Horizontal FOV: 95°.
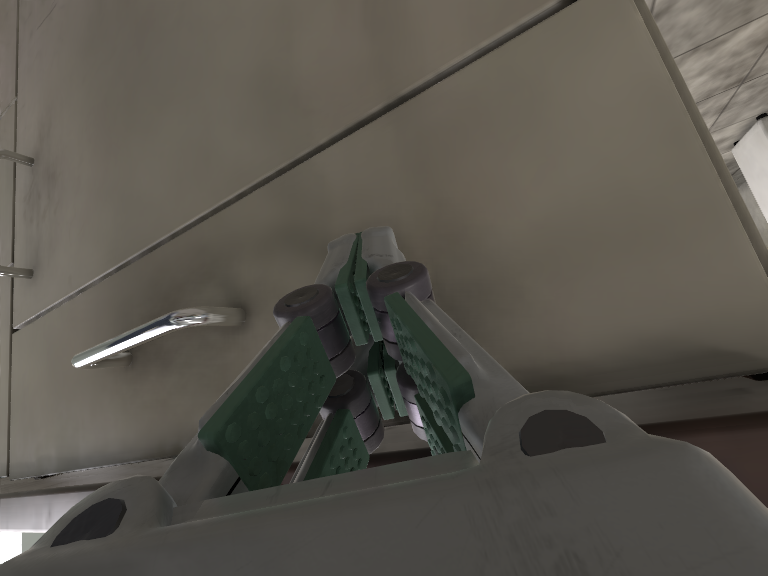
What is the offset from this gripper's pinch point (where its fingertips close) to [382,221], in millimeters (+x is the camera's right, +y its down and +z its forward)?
(2, -39, 37)

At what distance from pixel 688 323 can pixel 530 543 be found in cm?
11.7

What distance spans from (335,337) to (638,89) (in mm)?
134

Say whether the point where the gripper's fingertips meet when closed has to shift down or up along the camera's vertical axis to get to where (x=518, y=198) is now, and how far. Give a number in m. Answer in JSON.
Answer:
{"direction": "up", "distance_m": 0.042}

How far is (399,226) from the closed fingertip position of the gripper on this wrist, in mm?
49

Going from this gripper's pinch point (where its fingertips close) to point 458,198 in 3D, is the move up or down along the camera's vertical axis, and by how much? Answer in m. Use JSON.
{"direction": "up", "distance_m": 0.045}

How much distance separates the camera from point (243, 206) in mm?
213

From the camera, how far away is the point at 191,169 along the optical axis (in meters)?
0.243

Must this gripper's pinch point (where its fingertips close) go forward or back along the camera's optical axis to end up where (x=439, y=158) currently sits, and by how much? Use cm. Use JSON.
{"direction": "forward", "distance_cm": 2.6}

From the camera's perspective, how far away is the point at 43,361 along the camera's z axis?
0.323m

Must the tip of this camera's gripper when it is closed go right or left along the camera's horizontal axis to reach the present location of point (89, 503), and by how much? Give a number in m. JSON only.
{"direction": "left", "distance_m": 0.036}

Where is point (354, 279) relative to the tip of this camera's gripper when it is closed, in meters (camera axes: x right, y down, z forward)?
(-0.005, -0.010, -0.036)

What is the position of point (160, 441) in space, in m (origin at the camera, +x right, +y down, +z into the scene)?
(-0.146, 0.100, 0.229)

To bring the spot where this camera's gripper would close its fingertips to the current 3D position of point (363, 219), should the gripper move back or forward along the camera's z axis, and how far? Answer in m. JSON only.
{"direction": "forward", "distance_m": 0.042}

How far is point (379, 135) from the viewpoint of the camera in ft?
0.561

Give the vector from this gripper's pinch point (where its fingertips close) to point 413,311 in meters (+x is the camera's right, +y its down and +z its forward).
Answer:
(0.008, -0.003, -0.059)

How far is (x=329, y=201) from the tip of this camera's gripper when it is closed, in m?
0.079

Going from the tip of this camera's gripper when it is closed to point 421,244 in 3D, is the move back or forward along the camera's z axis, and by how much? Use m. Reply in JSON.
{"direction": "forward", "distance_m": 0.026}

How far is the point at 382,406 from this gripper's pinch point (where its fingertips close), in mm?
35

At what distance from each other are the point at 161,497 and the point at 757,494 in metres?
0.128
